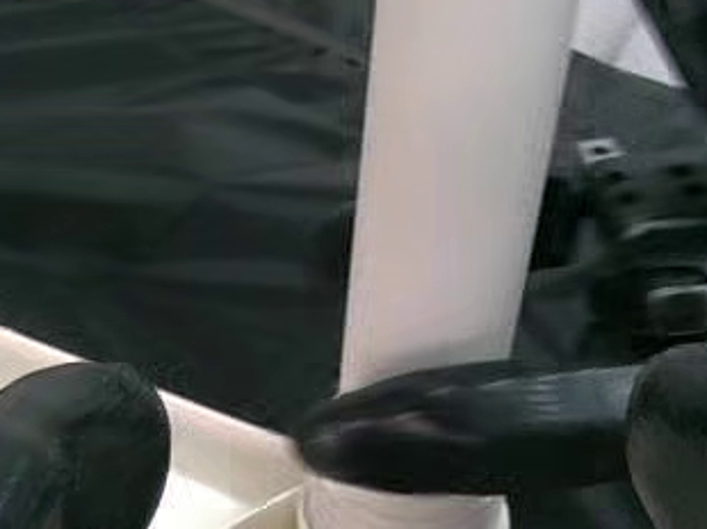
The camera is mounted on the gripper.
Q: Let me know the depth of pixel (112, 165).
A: 17.1 inches.
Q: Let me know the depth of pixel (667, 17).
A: 8.0 inches.
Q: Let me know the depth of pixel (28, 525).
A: 2.6 inches.
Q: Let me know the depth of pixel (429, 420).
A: 7.1 inches.
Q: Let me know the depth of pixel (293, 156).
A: 17.7 inches.
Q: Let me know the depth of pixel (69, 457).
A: 3.0 inches.
